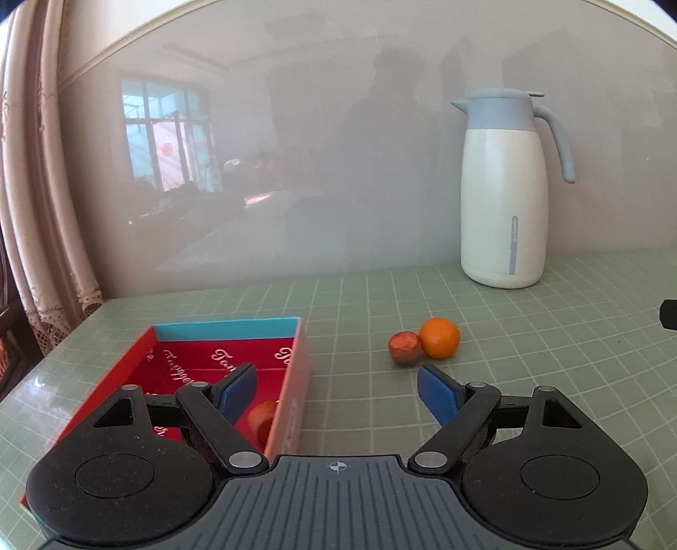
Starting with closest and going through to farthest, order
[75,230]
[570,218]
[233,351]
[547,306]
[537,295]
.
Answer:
1. [233,351]
2. [547,306]
3. [537,295]
4. [570,218]
5. [75,230]

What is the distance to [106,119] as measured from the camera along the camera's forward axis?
43.9 cm

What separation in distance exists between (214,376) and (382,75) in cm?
46.7

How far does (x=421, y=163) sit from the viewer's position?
1.466 feet

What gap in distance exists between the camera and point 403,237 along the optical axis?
0.498 metres

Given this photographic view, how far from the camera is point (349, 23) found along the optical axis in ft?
1.180

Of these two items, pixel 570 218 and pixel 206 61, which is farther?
pixel 570 218

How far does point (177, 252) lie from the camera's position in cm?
54.2

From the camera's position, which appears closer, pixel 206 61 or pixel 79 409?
pixel 79 409

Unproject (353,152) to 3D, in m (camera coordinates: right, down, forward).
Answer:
(0.025, -0.214, 0.450)

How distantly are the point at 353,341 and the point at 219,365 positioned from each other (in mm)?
144

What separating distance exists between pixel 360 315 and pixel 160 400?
1.014 feet

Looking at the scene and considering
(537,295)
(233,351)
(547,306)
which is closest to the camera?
(233,351)

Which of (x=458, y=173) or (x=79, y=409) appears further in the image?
(x=458, y=173)

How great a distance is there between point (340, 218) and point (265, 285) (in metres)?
0.161

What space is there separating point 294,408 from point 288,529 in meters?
0.183

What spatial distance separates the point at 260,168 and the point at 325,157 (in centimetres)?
10.8

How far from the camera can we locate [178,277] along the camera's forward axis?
0.563 metres

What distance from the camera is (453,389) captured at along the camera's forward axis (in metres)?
0.102

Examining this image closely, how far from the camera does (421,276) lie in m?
0.461

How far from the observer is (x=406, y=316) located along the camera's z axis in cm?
36.7

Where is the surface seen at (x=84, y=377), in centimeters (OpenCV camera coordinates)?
(-33.3, 11.2, 30.5)

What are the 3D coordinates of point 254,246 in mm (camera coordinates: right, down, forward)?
(-144, -77, 526)
